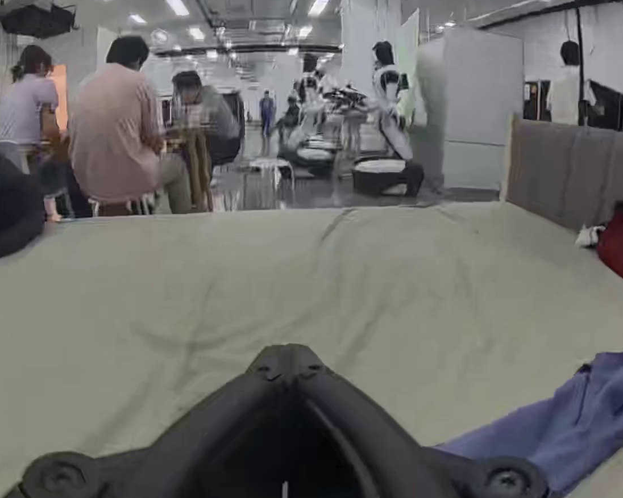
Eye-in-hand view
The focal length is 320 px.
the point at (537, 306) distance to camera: 1.7ft
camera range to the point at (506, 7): 17.4ft
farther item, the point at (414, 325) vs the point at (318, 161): the point at (318, 161)
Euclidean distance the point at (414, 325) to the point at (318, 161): 11.3ft
